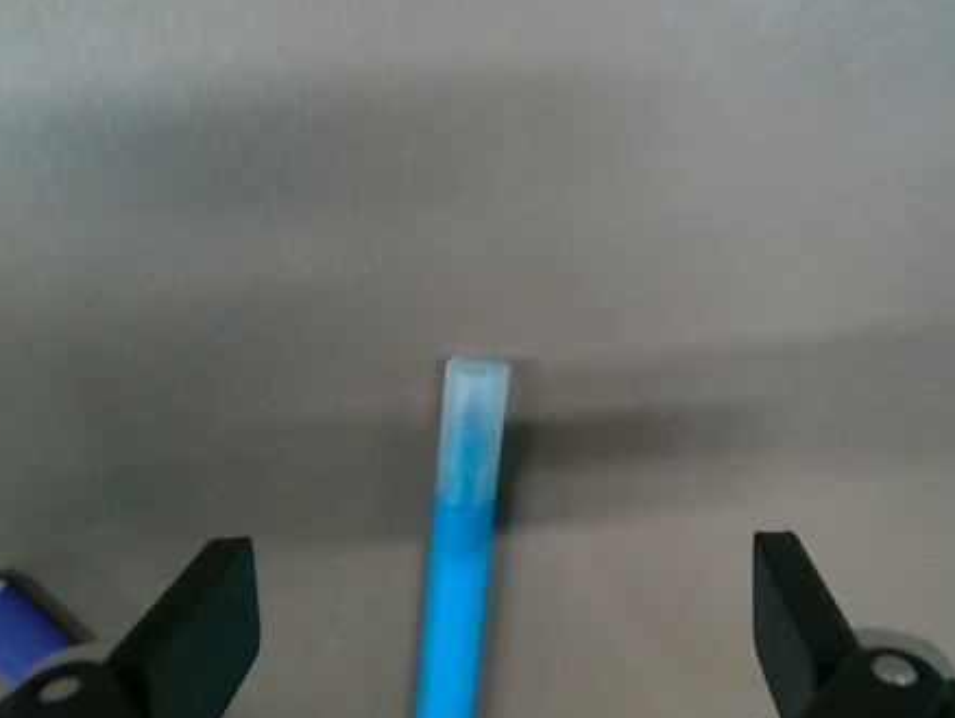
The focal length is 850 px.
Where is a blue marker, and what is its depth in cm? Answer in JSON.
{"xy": [458, 590], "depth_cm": 21.6}
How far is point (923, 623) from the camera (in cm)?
22.5
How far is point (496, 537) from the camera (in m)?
0.223
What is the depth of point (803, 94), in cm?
19.4
